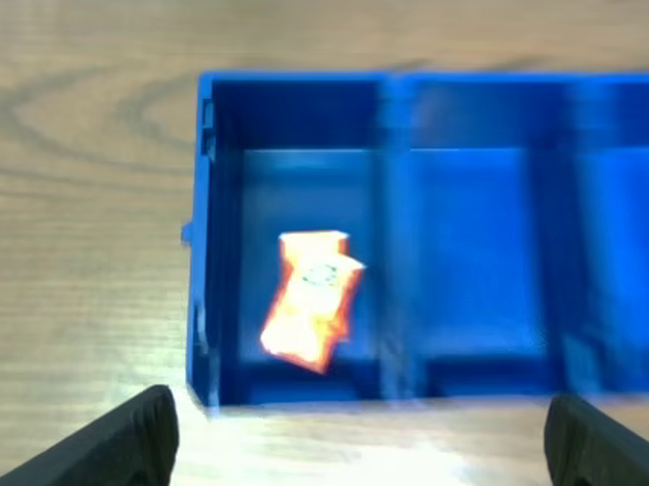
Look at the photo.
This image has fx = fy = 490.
1. So which is further, pixel (x=250, y=347) or pixel (x=570, y=429)?
pixel (x=250, y=347)
2. Relative to the camera, is pixel (x=554, y=310) farther off than pixel (x=15, y=126)?
nope
3. Depth-wise, pixel (x=386, y=296) or pixel (x=648, y=415): which comes first?
pixel (x=386, y=296)
4. Work out how far pixel (x=230, y=371) is from pixel (x=250, y=347). Answer in inches.
1.0 inches
5. What distance is pixel (x=230, y=371) from the camera at? Answer in inches.
10.6 inches
